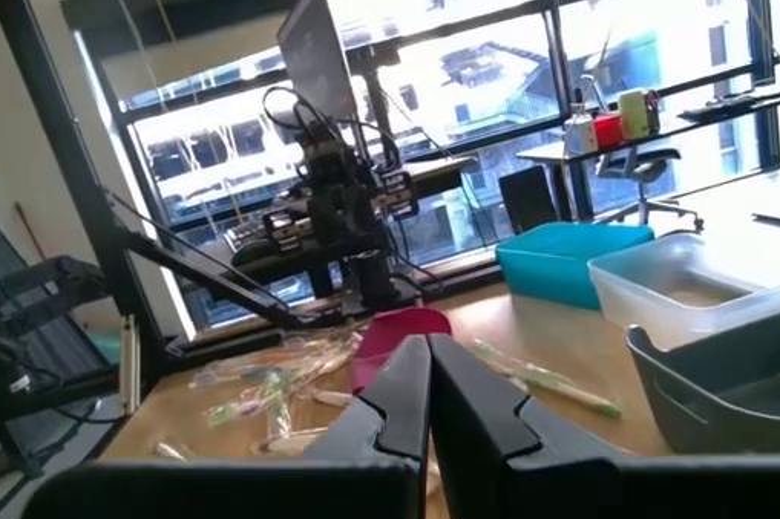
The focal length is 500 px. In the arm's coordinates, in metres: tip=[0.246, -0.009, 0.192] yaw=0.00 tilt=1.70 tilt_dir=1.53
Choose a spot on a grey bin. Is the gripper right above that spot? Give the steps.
Grey bin: at (756, 389)
Spot straight below the gripper: below the image
Offset right in the image ≈ 0.223 m
Offset up in the image ≈ 0.247 m
Image right, in the arm's axes = (cos(yaw), sin(yaw)) = (cos(0.00), sin(0.00)) = (1.000, 0.000)
Image up, in the arm's axes = (-sin(yaw), cos(yaw)) = (0.000, 1.000)
Move = offset right * image right + offset up * image up = 0.223 * (1.000, 0.000) + 0.247 * (0.000, 1.000) = (0.223, 0.247) m
Goal = tip + move = (0.246, -0.009) + (0.223, 0.247) = (0.469, 0.238) m
Distance to move = sqrt(0.223^2 + 0.247^2) = 0.333 m
Lined up (within 0.02 m)? 0.333 >= 0.02, so no
